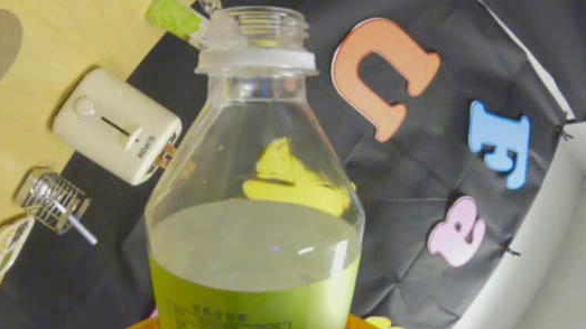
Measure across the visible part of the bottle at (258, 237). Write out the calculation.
Actual size ≈ 6.2 cm
Opposite edges: (149, 247), (362, 228)
Apparent size = √((362 − 149)² + (247 − 228)²) = 214 px
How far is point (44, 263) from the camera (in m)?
0.70
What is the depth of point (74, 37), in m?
0.41
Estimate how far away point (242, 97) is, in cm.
10.2
